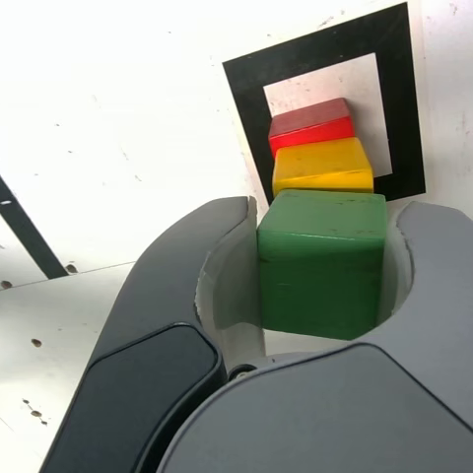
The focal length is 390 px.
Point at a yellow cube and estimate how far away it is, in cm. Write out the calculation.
Pixel: (335, 165)
Endpoints: (274, 168), (370, 164)
Span in the image = sqrt((370 - 274)**2 + (168 - 164)**2) = 96 px
Actual span ~ 4.0 cm
Distance from the camera = focal length * actual span / span in the image = 390 * 4.0 / 96 = 16.2 cm
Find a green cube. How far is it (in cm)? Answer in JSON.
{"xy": [320, 238], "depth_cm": 11.7}
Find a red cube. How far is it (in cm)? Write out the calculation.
Pixel: (326, 120)
Endpoints: (269, 138), (349, 116)
Span in the image = sqrt((349 - 269)**2 + (138 - 116)**2) = 83 px
Actual span ~ 4.0 cm
Distance from the camera = focal length * actual span / span in the image = 390 * 4.0 / 83 = 18.8 cm
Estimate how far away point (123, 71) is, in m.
0.216
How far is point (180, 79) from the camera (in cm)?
21.5
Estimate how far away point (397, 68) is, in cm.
20.3
